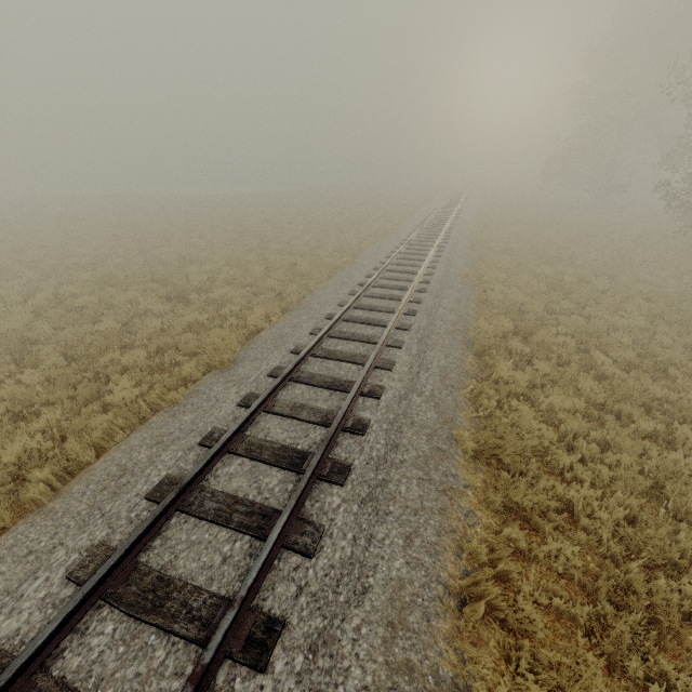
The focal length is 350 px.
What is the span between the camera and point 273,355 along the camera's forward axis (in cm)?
842

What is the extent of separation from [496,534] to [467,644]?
164 centimetres

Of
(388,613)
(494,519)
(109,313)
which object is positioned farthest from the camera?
(109,313)

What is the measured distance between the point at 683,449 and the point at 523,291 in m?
8.42

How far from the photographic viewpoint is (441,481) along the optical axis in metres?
5.23

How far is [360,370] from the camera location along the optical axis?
7.68 m

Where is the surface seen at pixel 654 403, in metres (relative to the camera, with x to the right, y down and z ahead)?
(6.58, 1.23, 7.38)

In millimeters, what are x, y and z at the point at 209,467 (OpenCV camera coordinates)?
(-2034, 1809, 5145)

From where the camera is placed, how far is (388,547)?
4.32 meters

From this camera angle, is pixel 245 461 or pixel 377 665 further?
pixel 245 461

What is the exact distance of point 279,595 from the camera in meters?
3.71

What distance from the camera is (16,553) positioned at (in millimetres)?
4258

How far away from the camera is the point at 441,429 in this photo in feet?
20.4

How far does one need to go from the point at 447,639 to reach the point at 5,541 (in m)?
5.52

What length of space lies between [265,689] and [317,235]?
74.6ft

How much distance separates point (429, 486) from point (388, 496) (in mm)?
663

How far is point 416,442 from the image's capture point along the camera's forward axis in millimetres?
5930

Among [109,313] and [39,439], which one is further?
[109,313]

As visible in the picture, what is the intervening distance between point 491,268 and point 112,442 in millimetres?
15079

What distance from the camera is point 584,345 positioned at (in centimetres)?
1005

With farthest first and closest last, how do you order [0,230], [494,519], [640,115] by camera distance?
[640,115], [0,230], [494,519]
